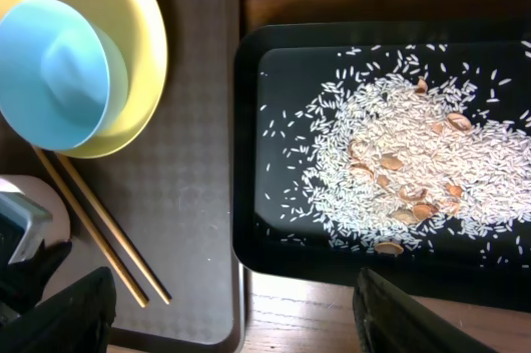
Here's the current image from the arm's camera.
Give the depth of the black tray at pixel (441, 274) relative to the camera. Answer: roughly 25.3 centimeters
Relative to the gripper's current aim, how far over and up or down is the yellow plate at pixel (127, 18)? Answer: left: 9.0 centimeters, up: 8.0 centimeters
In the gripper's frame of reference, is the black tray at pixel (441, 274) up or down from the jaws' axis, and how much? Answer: down: 10.4 centimeters
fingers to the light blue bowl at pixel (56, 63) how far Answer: roughly 30.5 centimeters
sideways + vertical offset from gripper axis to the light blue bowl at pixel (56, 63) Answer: left: 16.7 centimeters, up: 4.3 centimeters
